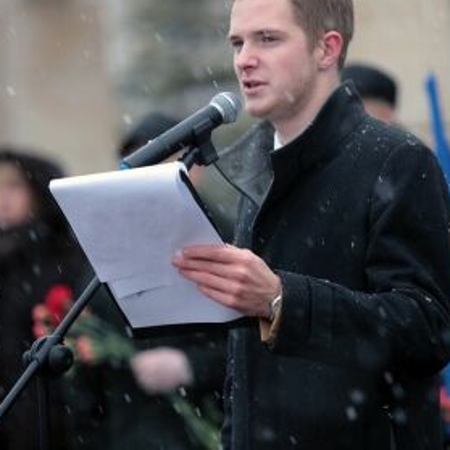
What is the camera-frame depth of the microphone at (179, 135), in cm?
623.5
